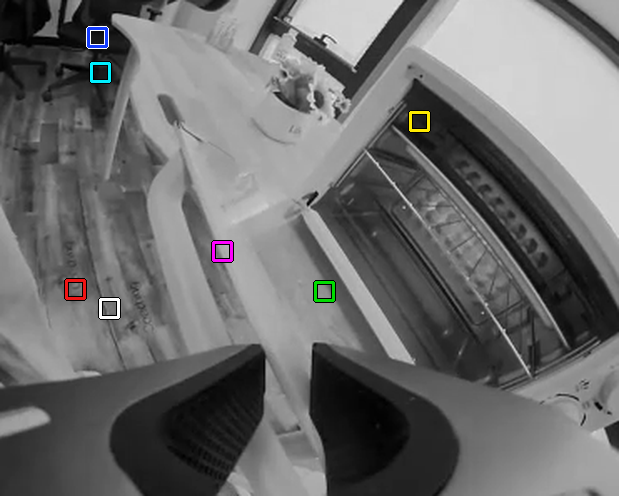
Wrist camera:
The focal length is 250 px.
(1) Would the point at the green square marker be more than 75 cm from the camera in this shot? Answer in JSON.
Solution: {"answer": false}
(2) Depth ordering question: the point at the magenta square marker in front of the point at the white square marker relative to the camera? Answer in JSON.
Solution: {"answer": true}
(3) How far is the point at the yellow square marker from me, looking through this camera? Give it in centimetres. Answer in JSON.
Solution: {"answer_cm": 24.7}
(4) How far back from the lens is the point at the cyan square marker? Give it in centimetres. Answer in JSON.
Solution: {"answer_cm": 120.7}
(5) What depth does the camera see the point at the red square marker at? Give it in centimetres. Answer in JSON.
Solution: {"answer_cm": 68.1}
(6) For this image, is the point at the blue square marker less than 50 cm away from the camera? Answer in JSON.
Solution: {"answer": false}
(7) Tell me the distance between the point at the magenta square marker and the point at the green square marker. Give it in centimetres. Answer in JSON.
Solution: {"answer_cm": 20.8}
